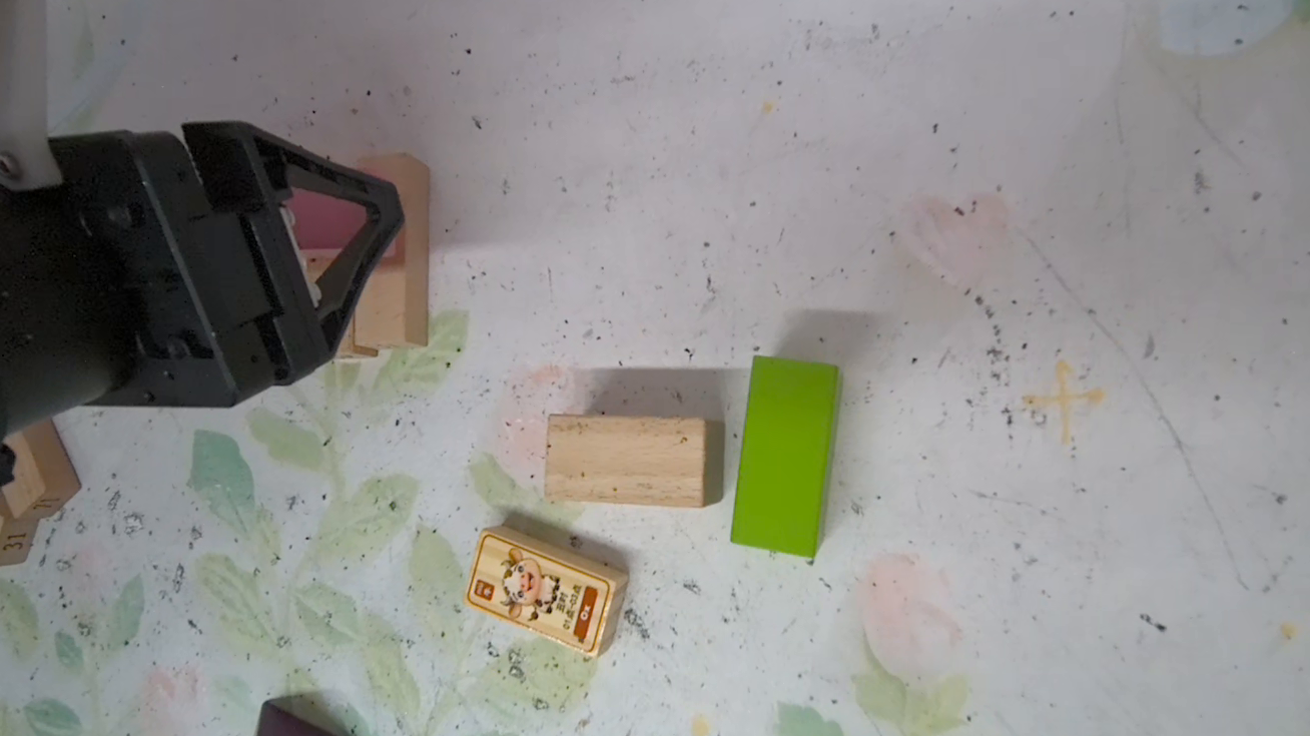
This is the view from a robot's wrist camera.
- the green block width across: 3 centimetres
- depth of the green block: 23 centimetres
